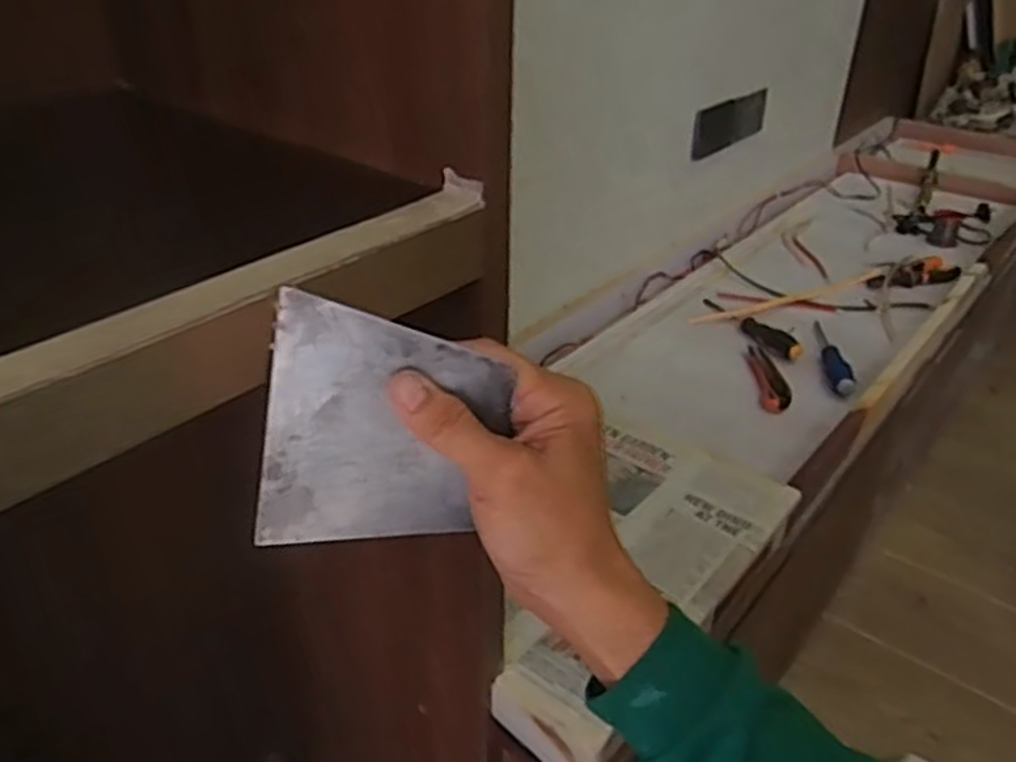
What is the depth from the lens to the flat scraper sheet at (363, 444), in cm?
34.5
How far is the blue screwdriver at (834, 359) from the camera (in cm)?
110.0
